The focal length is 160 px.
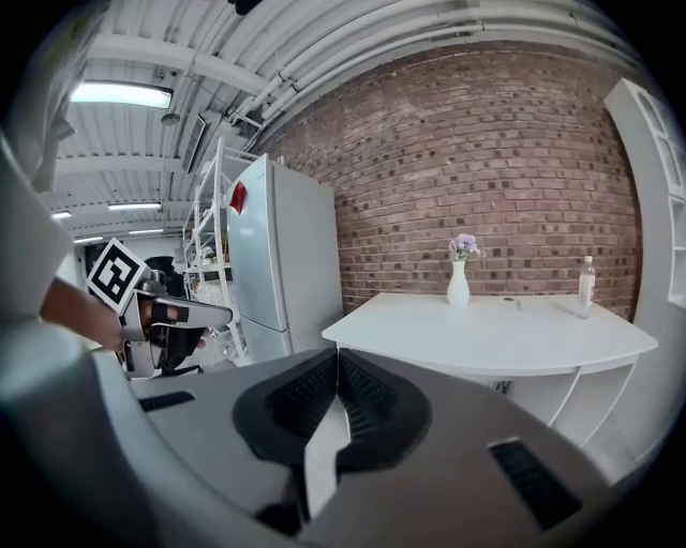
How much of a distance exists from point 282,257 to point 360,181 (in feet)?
2.427

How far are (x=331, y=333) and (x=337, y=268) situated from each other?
60.4 cm

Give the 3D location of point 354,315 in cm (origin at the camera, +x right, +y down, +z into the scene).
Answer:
(6.4, 20.2, 71.1)

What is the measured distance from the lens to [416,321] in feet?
1.883

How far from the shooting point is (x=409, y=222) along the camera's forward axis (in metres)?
0.884

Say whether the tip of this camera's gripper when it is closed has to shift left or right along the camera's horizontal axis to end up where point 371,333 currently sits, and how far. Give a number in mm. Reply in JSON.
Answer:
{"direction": "right", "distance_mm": 115}

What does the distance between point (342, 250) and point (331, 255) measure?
139mm

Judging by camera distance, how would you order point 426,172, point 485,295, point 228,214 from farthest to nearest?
point 228,214 → point 426,172 → point 485,295

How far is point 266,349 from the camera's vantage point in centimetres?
82.7

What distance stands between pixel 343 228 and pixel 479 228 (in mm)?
845

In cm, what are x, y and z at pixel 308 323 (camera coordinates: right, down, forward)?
(-17.5, 29.6, 86.2)

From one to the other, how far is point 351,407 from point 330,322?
3.262ft

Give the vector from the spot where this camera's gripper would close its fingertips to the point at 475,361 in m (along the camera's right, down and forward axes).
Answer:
(0.337, 0.169, 0.190)

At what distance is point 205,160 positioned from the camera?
63.97 inches

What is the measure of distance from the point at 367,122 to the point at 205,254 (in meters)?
1.800

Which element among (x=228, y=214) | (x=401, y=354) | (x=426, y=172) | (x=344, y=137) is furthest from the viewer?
(x=344, y=137)

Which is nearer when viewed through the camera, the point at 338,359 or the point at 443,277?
the point at 338,359

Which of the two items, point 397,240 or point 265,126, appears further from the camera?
point 265,126

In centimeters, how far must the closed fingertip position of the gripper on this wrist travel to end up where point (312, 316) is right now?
82.8

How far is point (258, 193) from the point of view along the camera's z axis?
0.668 metres

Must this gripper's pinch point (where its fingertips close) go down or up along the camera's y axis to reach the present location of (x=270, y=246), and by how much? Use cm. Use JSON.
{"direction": "up", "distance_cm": 15.6}

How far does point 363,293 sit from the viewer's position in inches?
44.02

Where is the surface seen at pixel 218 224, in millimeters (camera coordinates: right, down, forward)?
(-824, -313, 930)

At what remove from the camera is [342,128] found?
3.370 ft

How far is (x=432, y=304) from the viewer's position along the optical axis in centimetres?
71.8

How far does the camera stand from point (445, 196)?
2.463ft

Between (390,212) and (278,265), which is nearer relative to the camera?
(278,265)
